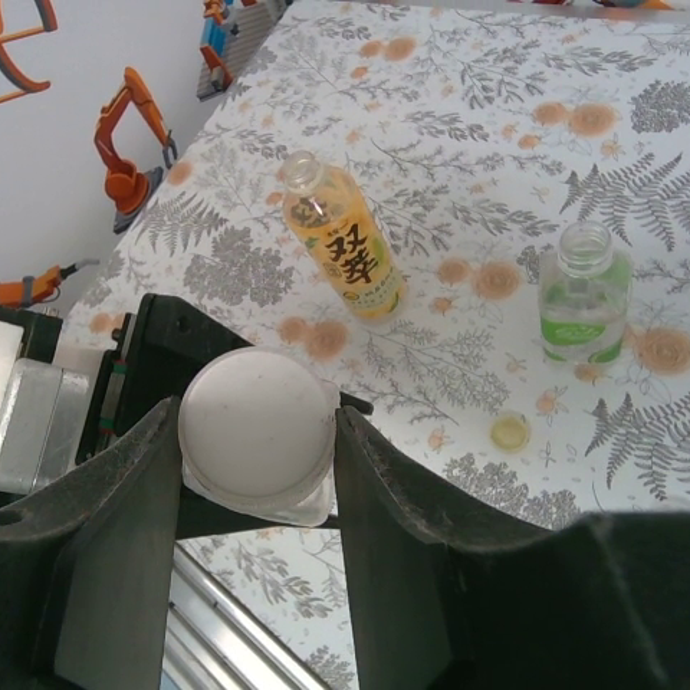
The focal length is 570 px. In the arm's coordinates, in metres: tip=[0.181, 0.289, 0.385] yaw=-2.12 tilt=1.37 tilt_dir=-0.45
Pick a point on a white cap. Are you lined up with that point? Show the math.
White cap: at (252, 416)
Going straight down, the gripper lands at: (259, 415)
Gap right in the picture: about 0.003 m
Gap up in the picture: about -0.005 m
Picture right, in the arm's axes = (cos(yaw), sin(yaw)) = (cos(-2.12), sin(-2.12)) = (-0.522, -0.853)
Picture up, in the arm's axes = (-sin(yaw), cos(yaw)) = (0.853, -0.522)
Move = gap right * picture right + gap up * picture up = 0.003 * (-0.522, -0.853) + (-0.005) * (0.853, -0.522) = (-0.006, 0.000) m
Goal = tip + move = (0.181, 0.289) + (-0.006, 0.000) = (0.175, 0.289) m
Distance to move = sqrt((-0.006)^2 + 0.000^2) = 0.006 m
Lined up (within 0.02 m)? 0.006 < 0.02, so yes
